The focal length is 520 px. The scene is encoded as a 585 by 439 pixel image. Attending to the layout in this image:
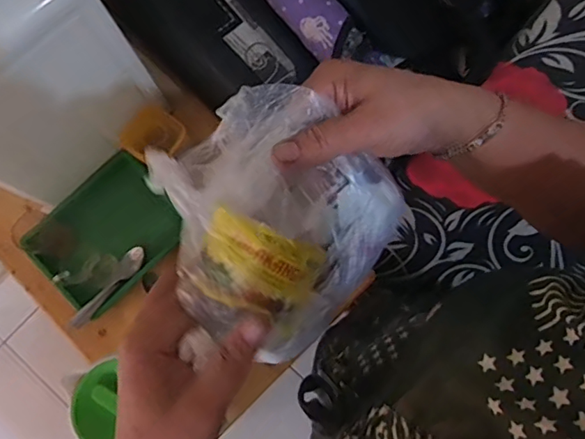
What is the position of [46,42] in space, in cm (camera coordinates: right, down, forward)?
(-33.5, -24.2, 74.6)

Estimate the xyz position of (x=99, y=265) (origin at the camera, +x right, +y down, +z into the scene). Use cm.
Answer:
(-34.0, 8.1, 96.9)

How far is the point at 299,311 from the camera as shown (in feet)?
1.076

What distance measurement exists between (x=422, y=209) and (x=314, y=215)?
683mm

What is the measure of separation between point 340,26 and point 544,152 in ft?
1.653

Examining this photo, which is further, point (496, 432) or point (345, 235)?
point (345, 235)

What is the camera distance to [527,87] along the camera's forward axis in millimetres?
834

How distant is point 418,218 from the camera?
99.6cm

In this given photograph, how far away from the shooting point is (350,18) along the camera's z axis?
80.0cm

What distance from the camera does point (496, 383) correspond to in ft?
0.844

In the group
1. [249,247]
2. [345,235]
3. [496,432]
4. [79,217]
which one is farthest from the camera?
[79,217]

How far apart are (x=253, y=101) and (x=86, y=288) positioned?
753 mm

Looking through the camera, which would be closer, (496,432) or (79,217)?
(496,432)

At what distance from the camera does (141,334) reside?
300 mm

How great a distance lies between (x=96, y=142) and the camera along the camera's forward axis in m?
0.974

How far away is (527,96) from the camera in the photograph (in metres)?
0.852

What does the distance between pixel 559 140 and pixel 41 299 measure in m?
0.920

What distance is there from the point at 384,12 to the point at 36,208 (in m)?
0.727

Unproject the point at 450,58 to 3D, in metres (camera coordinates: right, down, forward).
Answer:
(0.267, -0.271, 0.855)

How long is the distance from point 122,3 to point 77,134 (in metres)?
0.240

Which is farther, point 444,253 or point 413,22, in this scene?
point 444,253

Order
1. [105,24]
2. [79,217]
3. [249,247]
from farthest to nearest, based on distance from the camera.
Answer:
1. [79,217]
2. [105,24]
3. [249,247]

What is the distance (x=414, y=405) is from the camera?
288 mm
